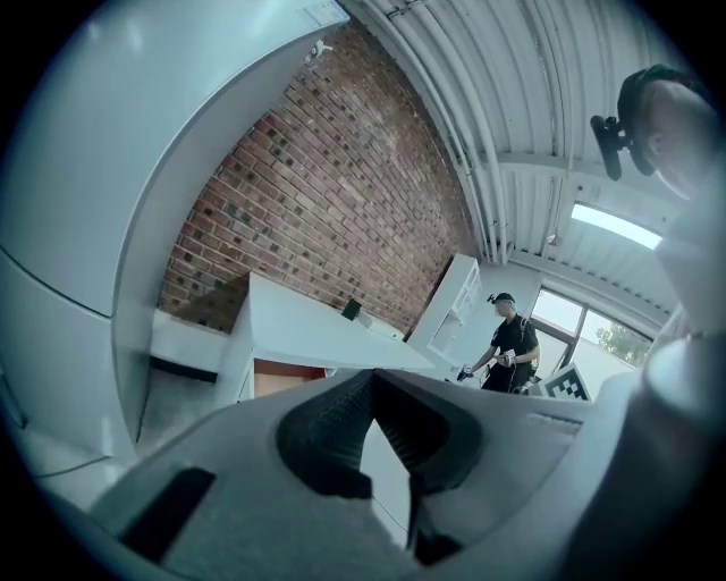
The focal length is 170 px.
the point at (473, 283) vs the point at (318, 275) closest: the point at (318, 275)
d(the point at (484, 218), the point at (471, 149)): 1.1 meters
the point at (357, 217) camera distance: 1.1 meters
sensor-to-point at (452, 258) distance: 2.0 meters
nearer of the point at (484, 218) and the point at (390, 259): the point at (390, 259)
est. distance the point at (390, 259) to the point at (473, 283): 1.3 meters
